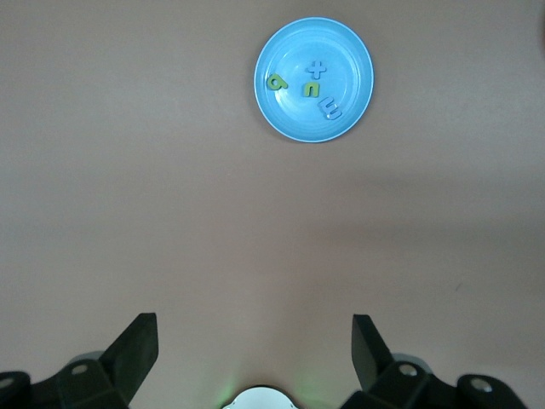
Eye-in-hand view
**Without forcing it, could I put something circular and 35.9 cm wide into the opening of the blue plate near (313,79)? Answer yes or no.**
no

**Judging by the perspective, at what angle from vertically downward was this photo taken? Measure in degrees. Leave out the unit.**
12

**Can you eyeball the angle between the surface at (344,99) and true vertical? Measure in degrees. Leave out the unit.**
83

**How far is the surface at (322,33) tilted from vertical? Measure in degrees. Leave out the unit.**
67

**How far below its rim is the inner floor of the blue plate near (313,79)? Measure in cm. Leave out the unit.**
1.8

